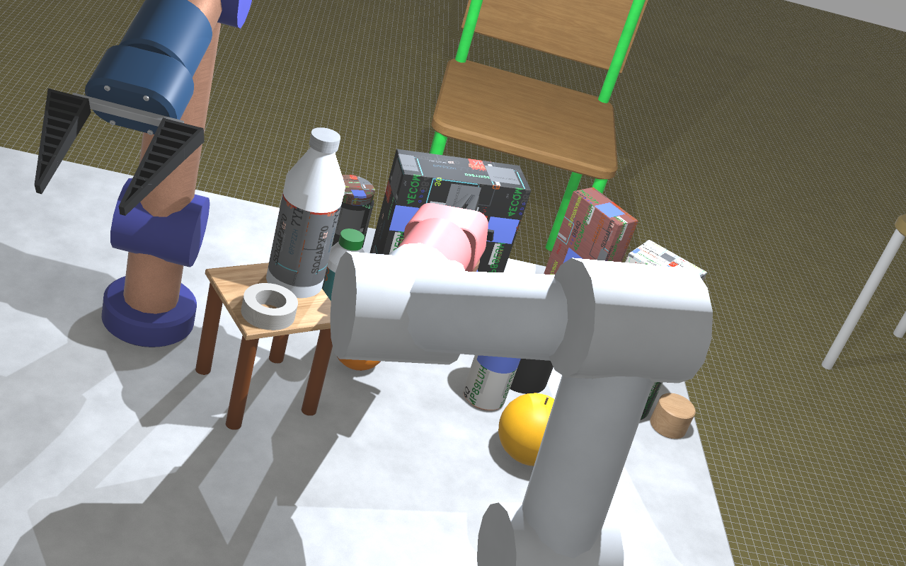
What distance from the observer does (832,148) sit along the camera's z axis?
14.207 feet

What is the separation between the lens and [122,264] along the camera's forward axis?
1.420 meters

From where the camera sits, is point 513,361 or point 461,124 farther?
point 461,124

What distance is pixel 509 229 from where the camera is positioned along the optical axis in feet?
4.718

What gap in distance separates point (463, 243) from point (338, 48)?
9.598ft

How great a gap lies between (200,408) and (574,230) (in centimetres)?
55.4

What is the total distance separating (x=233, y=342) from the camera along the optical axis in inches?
53.07

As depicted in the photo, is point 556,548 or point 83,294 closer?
point 556,548

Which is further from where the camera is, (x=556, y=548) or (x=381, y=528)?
(x=381, y=528)

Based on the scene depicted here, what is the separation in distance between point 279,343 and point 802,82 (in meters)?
4.064

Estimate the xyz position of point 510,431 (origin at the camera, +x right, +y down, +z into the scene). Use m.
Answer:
(0.065, 0.166, 1.266)

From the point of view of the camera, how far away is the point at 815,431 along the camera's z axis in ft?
8.987

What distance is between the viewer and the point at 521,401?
1279mm

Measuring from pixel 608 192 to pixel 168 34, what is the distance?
2.646 metres

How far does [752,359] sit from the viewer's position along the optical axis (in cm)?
293.7

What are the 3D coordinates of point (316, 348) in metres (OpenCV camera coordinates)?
(-0.148, 0.071, 1.229)

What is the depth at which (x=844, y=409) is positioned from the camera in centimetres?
285.2
